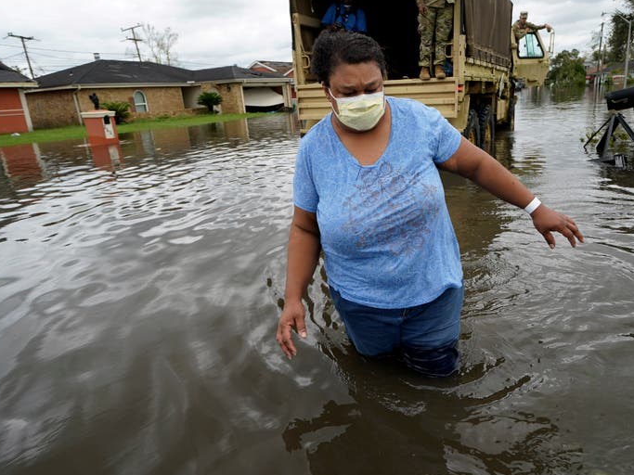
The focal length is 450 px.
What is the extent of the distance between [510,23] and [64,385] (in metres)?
12.3

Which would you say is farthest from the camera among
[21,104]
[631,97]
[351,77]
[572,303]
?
[21,104]

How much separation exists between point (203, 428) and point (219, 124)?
26162 millimetres

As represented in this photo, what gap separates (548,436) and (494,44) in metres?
9.23

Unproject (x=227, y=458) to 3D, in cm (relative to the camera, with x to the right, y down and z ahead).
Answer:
(-40, 103, 225)

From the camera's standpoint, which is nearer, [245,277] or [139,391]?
[139,391]

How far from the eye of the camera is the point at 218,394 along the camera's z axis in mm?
2745

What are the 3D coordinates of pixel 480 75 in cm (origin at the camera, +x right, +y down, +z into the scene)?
(306, -302, 795)

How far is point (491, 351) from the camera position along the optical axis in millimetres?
2799

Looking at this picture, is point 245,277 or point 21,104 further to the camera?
point 21,104

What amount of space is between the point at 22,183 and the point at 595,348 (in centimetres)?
1120

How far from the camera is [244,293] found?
4.02 meters

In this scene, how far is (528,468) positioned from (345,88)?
183 centimetres

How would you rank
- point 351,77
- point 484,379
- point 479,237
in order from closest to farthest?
point 351,77, point 484,379, point 479,237

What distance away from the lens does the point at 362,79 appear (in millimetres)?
1880

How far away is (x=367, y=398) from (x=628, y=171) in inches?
273

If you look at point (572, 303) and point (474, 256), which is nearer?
point (572, 303)

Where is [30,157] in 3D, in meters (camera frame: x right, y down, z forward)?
(-9.00, -2.64, 15.58)

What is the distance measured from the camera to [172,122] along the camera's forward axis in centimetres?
2981

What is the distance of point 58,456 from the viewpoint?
2.44 meters

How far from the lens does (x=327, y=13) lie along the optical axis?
7.95m

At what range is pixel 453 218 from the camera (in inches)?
217

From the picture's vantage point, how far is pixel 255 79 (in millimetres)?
38891
